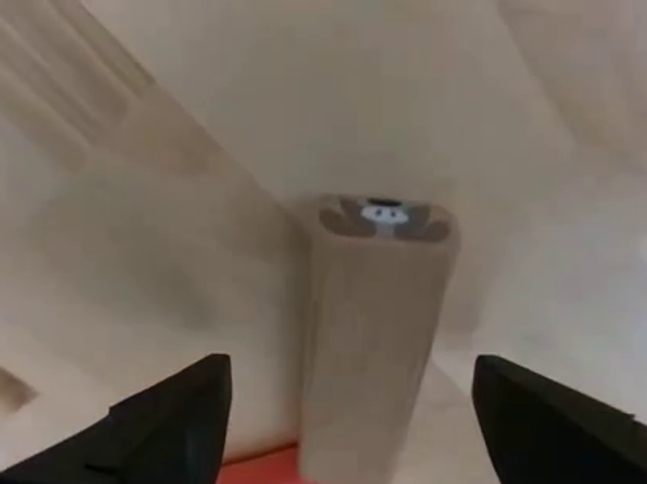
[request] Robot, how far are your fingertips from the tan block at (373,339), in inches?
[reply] 0.5 inches
